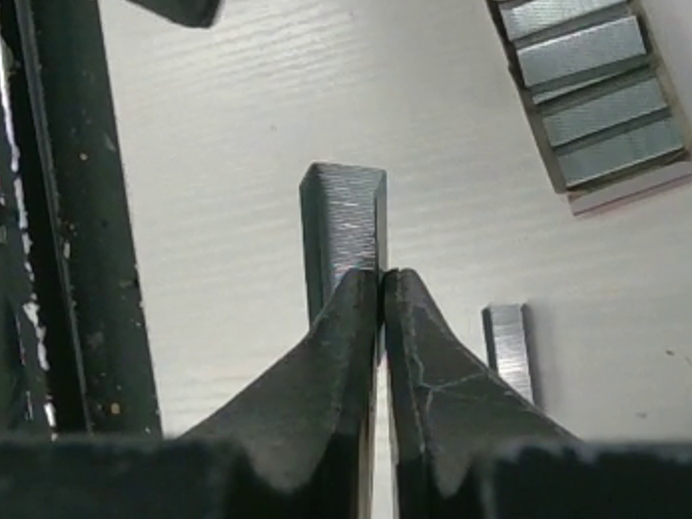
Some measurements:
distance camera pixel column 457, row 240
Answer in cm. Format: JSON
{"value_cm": 27.2}

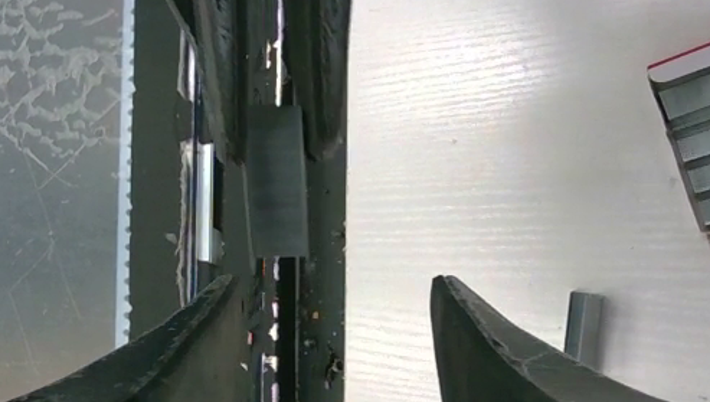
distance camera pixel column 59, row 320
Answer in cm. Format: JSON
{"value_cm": 42.2}

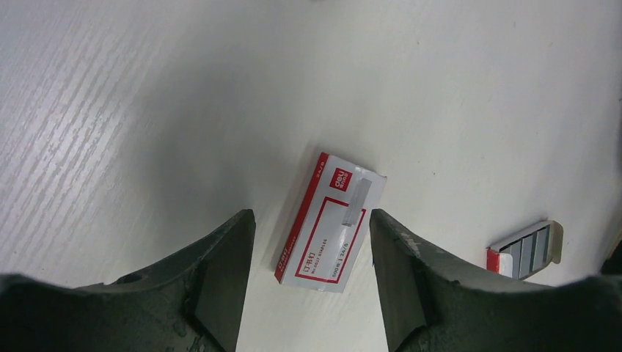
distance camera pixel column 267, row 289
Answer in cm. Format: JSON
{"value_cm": 16.4}

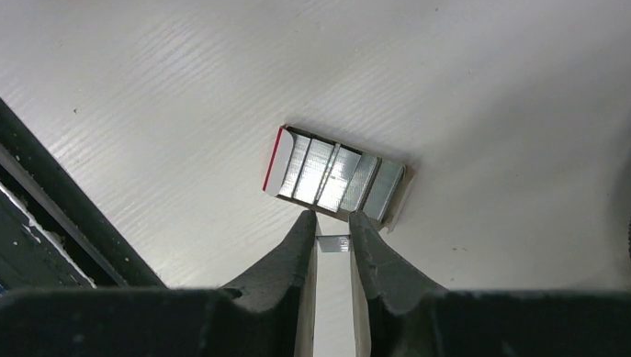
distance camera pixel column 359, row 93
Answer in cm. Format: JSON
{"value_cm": 20.4}

